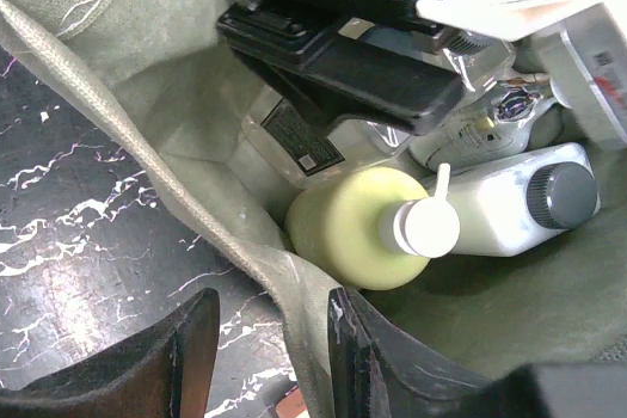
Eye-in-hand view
Estimate the real-world distance between the beige-topped bottle at <372, 228> and the black cap at <563, 192>.
Answer: Straight line: 4.0 inches.
Estimate depth: the white bottle at <515, 202>.
Answer: Around 10.0 inches.
Where along the depth axis is the black cap at <563, 192>, counting from the camera?
Answer: 9.5 inches.
Let's figure out how wide the beige-topped bottle at <372, 228> is.
Answer: I'd say 2.8 inches.
Estimate the camera's range to the beige-topped bottle at <372, 228>.
Answer: Around 10.5 inches.
